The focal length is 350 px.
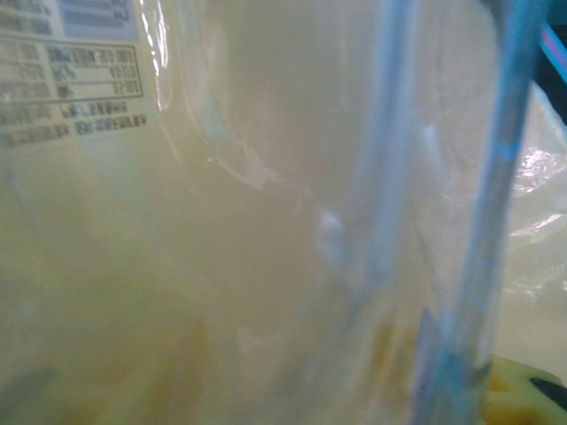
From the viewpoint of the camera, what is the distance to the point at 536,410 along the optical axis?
55 millimetres

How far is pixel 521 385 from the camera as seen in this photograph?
0.06 metres

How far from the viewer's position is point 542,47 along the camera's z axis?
0.40m

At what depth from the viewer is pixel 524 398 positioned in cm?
5.9
